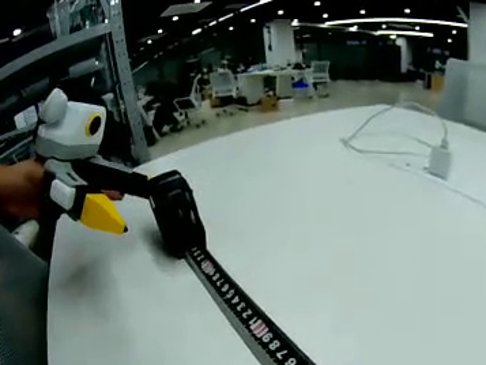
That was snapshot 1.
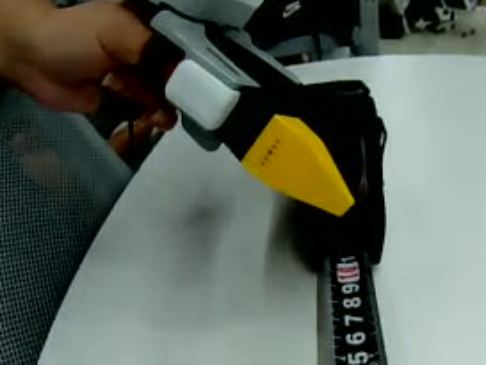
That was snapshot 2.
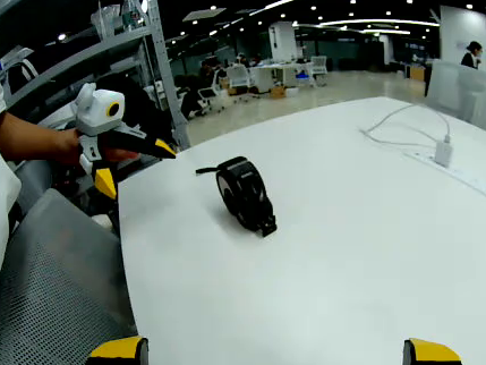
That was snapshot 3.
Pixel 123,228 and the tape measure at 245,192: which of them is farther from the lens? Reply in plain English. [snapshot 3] pixel 123,228
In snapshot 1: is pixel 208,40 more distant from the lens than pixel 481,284 yep
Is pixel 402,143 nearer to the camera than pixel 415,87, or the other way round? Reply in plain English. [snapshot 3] Pixel 402,143 is the nearer one.
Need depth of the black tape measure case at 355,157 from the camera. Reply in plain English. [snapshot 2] Somewhere near 0.17 m.
